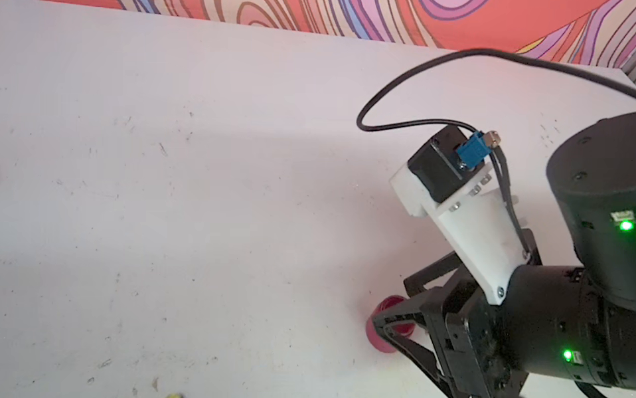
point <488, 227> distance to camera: 25.0 cm
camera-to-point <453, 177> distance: 24.4 cm
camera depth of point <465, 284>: 27.5 cm
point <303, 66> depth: 55.1 cm
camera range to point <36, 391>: 29.0 cm
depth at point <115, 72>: 46.5 cm
